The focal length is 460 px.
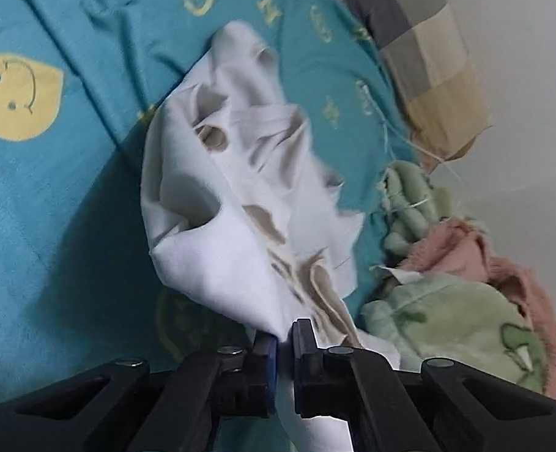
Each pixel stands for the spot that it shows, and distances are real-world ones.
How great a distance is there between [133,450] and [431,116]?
3.806 feet

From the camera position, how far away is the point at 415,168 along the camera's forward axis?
92.1cm

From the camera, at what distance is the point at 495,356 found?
21.51 inches

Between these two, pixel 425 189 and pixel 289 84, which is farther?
pixel 425 189

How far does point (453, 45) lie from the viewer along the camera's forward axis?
104.5cm

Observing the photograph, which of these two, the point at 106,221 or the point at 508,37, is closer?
the point at 106,221

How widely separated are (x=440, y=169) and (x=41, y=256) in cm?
140.2

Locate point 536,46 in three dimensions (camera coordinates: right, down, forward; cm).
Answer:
(76.0, -52.9, 111.2)

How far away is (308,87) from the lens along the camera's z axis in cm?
62.7

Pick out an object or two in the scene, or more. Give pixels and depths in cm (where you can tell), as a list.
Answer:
- white garment [231, 186]
- pillow [409, 20]: 96.5 cm

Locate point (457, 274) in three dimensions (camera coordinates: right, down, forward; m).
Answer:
(0.299, 0.081, 0.719)

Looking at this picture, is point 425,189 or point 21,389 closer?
point 21,389

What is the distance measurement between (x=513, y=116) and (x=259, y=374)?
1428 millimetres

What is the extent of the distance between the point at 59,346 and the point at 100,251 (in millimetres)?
66

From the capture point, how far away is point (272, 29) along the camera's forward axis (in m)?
0.58

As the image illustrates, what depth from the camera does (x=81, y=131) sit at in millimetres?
269

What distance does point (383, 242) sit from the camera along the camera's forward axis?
81.5 centimetres

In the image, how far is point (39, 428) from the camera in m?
0.06
